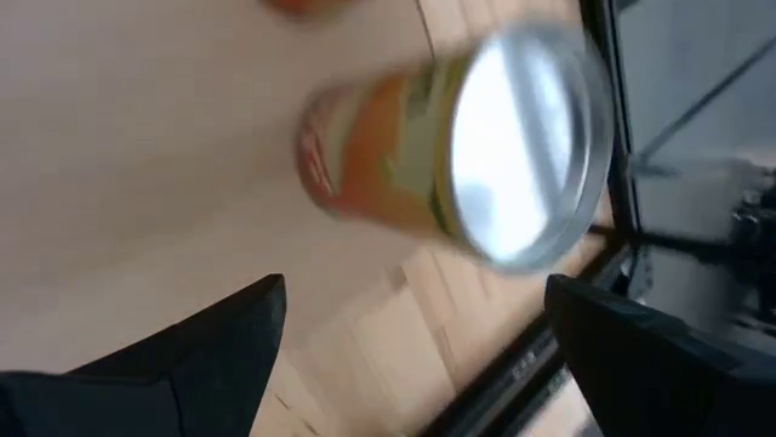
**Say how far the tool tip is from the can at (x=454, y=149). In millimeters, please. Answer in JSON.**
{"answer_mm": 40}

